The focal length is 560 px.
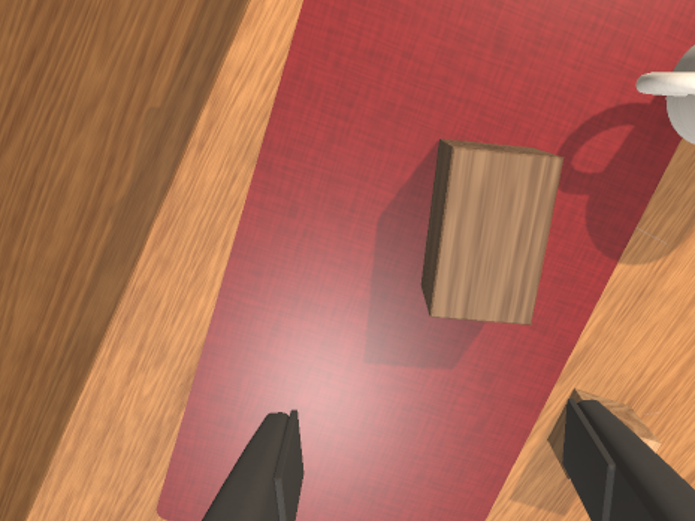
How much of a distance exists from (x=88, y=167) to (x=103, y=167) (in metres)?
0.03

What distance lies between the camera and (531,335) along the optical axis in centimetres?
37.2

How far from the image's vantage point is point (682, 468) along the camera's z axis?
0.40 m

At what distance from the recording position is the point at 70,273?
1.18 metres

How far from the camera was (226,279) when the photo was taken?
367 mm

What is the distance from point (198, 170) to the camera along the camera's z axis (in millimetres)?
348

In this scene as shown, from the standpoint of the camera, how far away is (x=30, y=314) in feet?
3.97

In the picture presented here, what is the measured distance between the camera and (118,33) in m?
1.04

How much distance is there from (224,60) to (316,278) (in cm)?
14.1

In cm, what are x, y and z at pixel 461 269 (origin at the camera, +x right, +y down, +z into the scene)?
(6.2, 0.5, 30.1)

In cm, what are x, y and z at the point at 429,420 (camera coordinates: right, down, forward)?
(5.9, 11.5, 39.3)

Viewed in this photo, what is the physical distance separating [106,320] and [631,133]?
1130 millimetres

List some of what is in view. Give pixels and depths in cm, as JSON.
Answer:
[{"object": "block", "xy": [487, 230], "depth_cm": 29.4}]

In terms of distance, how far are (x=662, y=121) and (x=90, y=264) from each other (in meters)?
1.11

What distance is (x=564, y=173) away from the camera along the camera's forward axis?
1.116 feet
